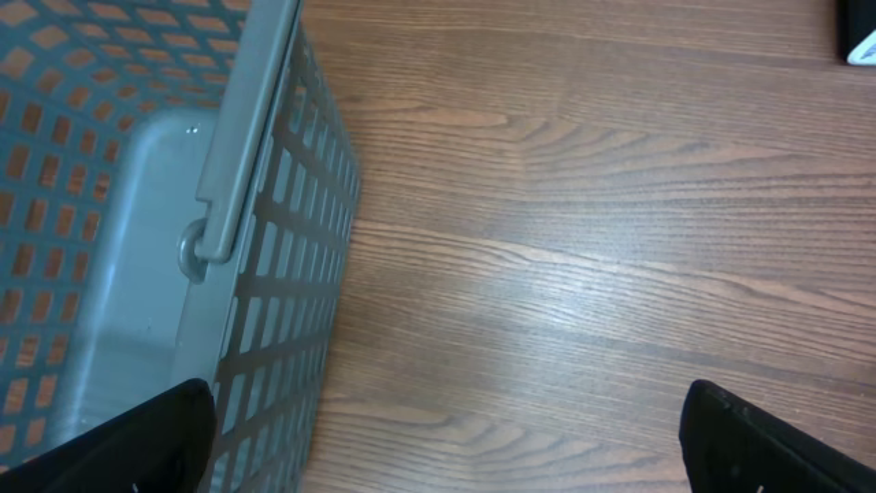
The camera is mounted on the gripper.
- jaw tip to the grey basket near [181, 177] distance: 0.445 meters
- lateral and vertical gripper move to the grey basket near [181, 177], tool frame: 0.260 meters left, 0.059 meters down
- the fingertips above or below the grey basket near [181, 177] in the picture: below
